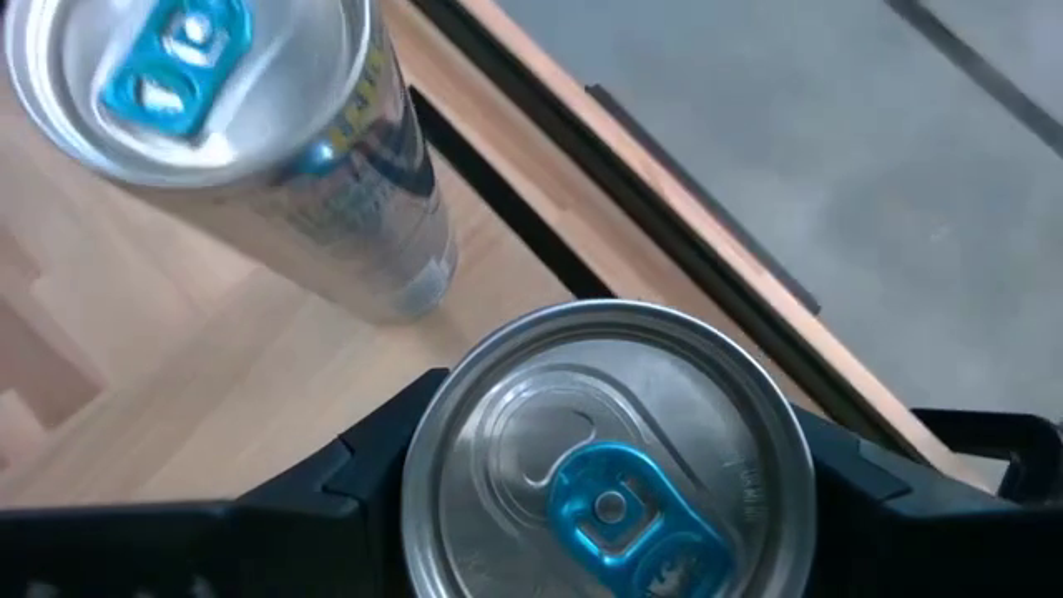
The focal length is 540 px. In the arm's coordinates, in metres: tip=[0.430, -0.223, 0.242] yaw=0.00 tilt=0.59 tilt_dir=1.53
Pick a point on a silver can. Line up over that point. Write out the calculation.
Silver can: at (607, 457)
Where the gripper would land: (593, 389)
Gap right in the picture ≈ -0.003 m
Gap up in the picture ≈ -0.011 m
Picture right, in the arm's axes = (cos(yaw), sin(yaw)) = (cos(0.00), sin(0.00)) = (1.000, 0.000)
Picture up, in the arm's axes = (-sin(yaw), cos(yaw)) = (0.000, 1.000)
Move = gap right · picture right + gap up · picture up = -0.003 · (1.000, 0.000) + (-0.011) · (0.000, 1.000) = (-0.003, -0.011) m
New position = tip + move = (0.430, -0.223) + (-0.003, -0.011) = (0.427, -0.234) m
Length of the move = √((-0.003)² + (-0.011)²) = 0.011 m
Lined up already (within 0.02 m)? 0.011 < 0.02, so yes
